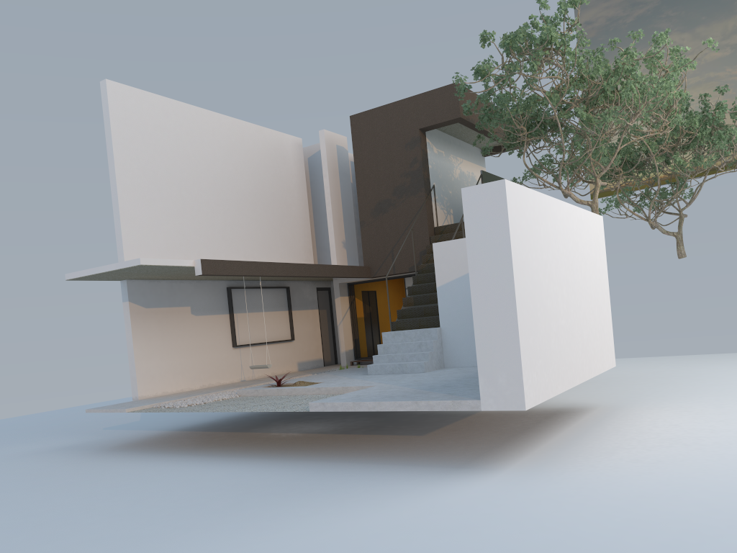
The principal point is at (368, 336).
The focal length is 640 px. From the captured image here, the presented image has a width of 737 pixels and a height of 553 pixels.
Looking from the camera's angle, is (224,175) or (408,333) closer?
(408,333)

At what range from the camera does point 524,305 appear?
6650 millimetres

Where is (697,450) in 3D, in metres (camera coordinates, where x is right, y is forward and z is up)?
(3.50, 6.76, -1.21)

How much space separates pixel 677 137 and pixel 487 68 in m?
8.41

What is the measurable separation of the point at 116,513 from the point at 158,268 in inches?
191

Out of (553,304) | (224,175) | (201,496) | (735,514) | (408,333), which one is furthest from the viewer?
(224,175)

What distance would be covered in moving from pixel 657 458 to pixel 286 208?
11.0 metres

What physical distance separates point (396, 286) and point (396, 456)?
34.3 feet

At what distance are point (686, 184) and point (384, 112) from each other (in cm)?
876

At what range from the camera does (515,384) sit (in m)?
6.52

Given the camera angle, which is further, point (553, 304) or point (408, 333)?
point (408, 333)

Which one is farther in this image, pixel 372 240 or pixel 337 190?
pixel 337 190

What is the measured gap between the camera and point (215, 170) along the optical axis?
13.5m

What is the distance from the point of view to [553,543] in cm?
450

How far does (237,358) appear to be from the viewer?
13.7 metres

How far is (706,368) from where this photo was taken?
13941 millimetres

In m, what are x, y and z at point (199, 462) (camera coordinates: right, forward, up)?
(-2.31, 8.71, -1.73)

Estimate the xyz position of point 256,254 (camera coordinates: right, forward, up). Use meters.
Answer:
(-2.53, 14.38, 1.86)

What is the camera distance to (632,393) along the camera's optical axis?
37.0ft

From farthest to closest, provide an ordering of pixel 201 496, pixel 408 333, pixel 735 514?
pixel 408 333
pixel 201 496
pixel 735 514

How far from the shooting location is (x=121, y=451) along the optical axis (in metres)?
10.3

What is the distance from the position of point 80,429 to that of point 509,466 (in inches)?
406

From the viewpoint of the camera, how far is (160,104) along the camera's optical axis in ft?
40.7
